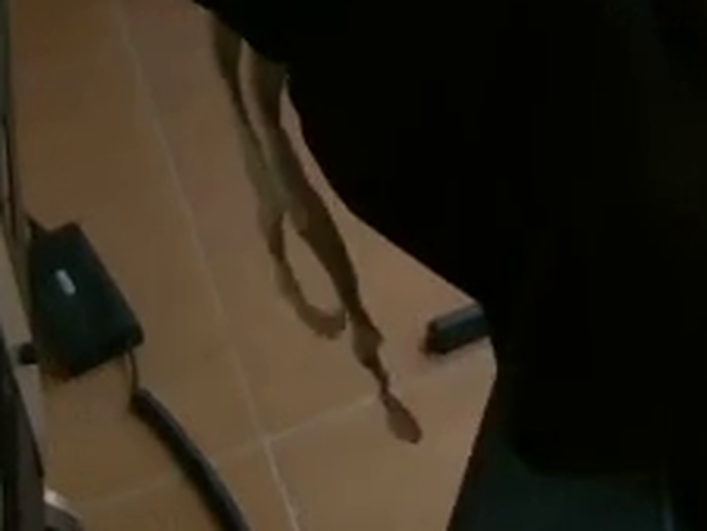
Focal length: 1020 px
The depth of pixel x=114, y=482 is 4 ft.
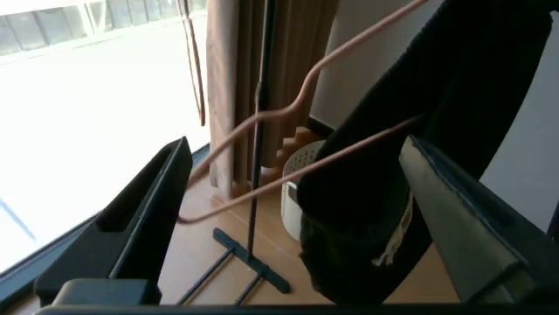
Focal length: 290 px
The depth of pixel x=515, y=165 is 4 ft.
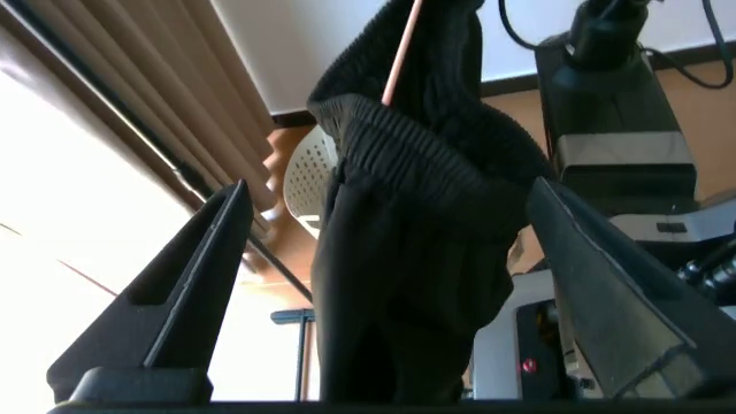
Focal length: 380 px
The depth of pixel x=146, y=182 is 3 ft.
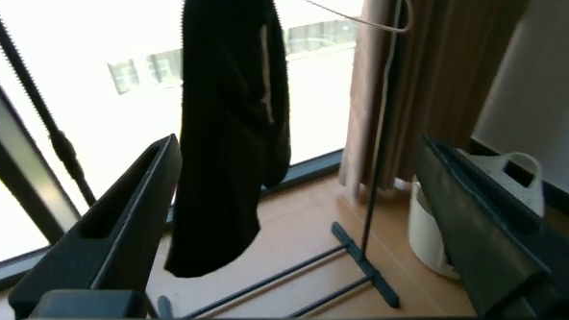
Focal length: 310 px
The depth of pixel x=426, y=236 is 4 ft.
